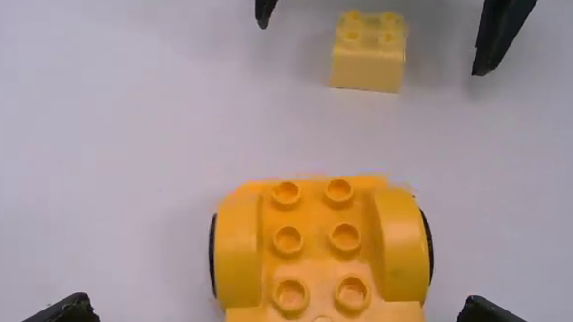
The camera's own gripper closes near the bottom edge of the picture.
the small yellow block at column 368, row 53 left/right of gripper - Right.
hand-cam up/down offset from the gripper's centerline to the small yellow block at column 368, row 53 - 5.0 cm up.
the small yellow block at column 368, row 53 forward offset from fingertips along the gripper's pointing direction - 10.1 cm.
